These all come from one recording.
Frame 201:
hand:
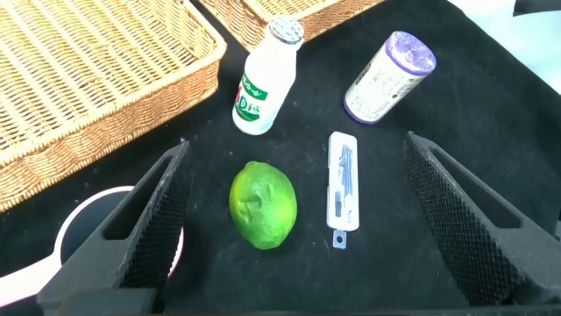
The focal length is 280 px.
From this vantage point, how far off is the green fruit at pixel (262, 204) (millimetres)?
253 mm
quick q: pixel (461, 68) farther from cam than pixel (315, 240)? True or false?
true
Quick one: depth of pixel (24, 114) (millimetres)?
275 mm
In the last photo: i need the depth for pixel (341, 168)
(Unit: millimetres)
357 mm
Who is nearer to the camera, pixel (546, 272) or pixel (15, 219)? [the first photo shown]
pixel (546, 272)
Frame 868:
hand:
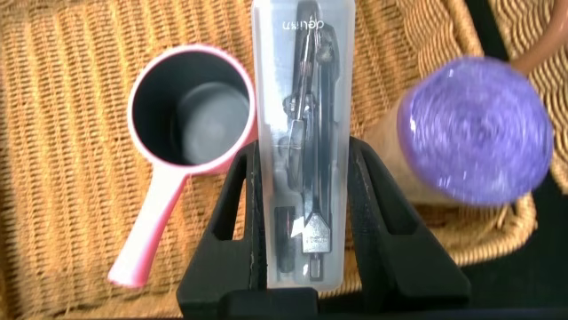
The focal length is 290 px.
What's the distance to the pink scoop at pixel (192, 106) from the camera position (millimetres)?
248 mm
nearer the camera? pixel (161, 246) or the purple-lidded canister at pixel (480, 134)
the purple-lidded canister at pixel (480, 134)
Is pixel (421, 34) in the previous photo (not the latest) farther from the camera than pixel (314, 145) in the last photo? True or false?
true
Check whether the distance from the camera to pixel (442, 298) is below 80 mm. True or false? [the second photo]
true
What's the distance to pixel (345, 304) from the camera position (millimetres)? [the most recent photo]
223 mm
